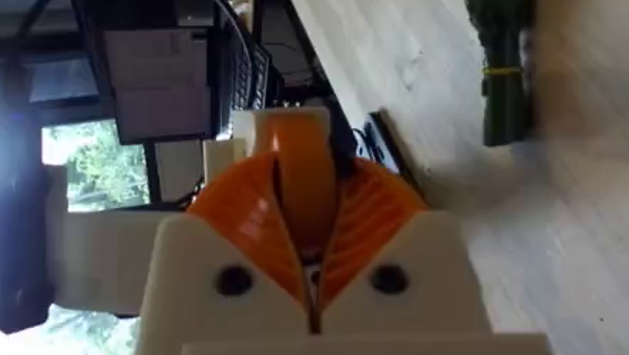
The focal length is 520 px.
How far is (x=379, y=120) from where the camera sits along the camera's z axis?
526 millimetres

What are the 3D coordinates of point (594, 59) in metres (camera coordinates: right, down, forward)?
(0.145, -0.061, 0.270)

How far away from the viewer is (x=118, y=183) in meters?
3.185

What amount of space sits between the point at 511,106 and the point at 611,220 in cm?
8.3

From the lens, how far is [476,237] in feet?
1.294

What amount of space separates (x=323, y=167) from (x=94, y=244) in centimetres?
18.8

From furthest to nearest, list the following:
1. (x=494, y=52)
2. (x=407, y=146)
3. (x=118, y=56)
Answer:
1. (x=118, y=56)
2. (x=407, y=146)
3. (x=494, y=52)

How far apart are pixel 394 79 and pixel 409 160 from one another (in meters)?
0.077

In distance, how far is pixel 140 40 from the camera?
1127mm

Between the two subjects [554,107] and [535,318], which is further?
[535,318]

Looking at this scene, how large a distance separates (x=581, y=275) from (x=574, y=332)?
0.120 ft

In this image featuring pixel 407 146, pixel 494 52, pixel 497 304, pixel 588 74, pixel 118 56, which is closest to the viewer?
pixel 588 74

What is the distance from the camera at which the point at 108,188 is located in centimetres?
317.7

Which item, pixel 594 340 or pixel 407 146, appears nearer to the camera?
pixel 594 340

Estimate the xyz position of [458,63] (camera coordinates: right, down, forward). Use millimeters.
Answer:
(107, -85, 386)

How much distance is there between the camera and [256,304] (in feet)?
0.438

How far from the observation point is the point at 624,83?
25.5 cm

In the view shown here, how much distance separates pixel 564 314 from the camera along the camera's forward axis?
1.045ft

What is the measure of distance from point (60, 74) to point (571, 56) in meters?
2.975

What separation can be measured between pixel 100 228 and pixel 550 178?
0.267 m

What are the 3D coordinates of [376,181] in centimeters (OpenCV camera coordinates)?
(2.1, 0.1, 17.8)

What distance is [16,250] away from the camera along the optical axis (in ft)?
0.946

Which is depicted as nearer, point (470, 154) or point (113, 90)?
point (470, 154)
